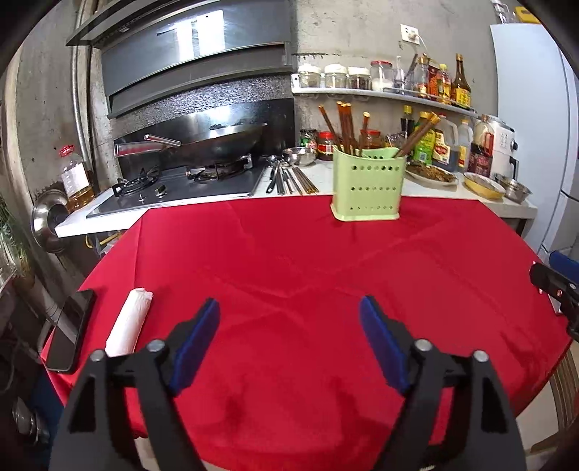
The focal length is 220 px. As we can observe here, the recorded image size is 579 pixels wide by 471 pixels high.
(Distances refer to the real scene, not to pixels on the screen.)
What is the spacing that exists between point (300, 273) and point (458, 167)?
3.096 ft

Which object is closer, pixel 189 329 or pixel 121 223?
pixel 189 329

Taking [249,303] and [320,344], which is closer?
[320,344]

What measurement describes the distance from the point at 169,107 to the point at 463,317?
1.172m

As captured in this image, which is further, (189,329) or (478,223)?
(478,223)

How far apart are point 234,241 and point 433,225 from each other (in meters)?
0.401

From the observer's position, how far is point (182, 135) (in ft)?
2.739

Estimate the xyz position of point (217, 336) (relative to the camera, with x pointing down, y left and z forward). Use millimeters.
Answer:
(107, 83, 235)

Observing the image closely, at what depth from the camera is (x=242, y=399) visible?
0.173 m

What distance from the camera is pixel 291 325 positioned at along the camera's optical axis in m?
0.245

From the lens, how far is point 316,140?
0.806m

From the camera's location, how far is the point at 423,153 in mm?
776

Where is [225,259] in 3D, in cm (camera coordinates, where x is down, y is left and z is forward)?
(2.4, 10.2, 35.1)

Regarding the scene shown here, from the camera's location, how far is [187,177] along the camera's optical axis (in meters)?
0.697

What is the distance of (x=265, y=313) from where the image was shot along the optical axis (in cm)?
26.1

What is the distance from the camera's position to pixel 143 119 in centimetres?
77.2

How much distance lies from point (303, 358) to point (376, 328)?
147 millimetres

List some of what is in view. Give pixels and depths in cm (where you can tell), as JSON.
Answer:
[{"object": "red tablecloth", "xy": [290, 261], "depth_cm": 34.0}, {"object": "stove", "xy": [181, 181], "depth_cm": 71.6}, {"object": "green perforated utensil holder", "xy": [367, 183], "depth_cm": 38.5}, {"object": "white roll", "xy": [130, 322], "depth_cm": 21.4}, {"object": "phone", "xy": [71, 330]}]
